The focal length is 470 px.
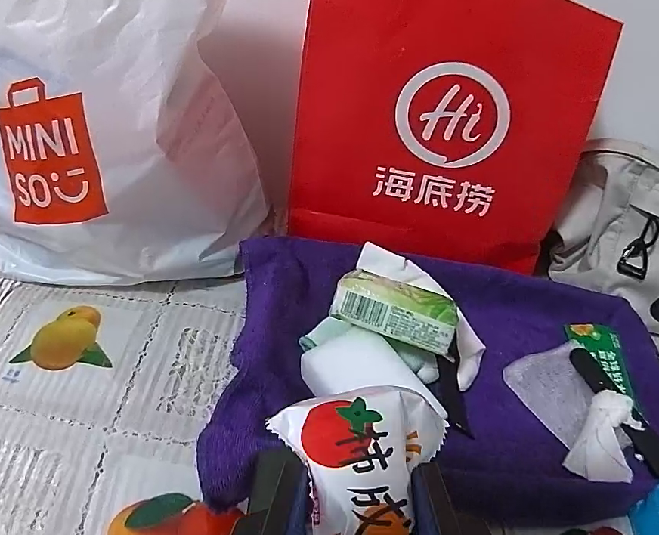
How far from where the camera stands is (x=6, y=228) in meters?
0.303

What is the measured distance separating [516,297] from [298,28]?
0.314 m

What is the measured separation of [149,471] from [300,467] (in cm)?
17.1

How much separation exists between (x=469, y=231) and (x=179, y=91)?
251 millimetres

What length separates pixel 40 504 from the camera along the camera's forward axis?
203mm

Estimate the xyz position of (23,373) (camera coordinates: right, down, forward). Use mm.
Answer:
(-221, 64, 274)

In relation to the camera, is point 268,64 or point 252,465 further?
point 268,64

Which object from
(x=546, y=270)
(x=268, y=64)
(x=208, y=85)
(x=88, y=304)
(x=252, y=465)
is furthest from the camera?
(x=546, y=270)

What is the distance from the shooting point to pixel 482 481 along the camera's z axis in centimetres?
21.5

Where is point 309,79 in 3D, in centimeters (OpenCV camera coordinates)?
(-1.6, -13.9, 32.1)

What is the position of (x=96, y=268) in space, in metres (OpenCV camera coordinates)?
(-0.179, -0.006, 0.326)

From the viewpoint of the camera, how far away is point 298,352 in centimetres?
30.0

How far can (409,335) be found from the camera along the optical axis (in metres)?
0.265

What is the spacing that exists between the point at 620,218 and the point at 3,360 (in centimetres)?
54.2

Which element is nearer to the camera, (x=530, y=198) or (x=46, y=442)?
(x=46, y=442)

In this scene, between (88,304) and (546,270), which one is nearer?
(88,304)

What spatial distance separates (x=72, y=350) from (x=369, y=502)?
0.272m

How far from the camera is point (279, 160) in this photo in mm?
448

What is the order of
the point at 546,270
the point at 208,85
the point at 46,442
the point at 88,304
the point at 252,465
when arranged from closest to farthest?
the point at 252,465 → the point at 46,442 → the point at 208,85 → the point at 88,304 → the point at 546,270

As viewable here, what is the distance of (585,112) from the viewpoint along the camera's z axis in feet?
1.015

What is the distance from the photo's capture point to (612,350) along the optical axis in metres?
0.345

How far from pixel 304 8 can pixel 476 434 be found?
38.3 cm

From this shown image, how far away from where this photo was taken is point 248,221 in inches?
14.65
